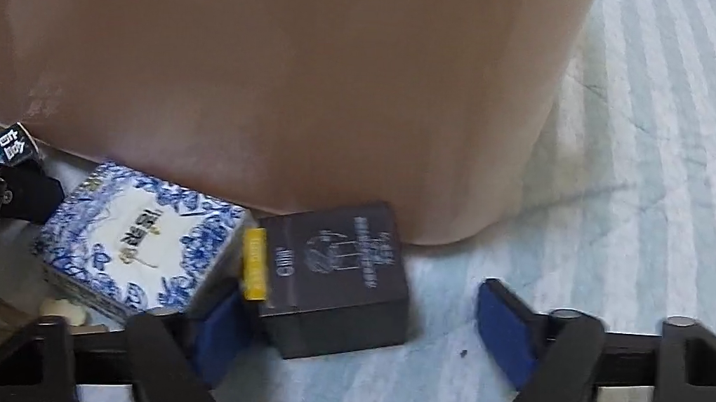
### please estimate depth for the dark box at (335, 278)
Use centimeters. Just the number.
13.4

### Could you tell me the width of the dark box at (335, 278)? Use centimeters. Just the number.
4.2

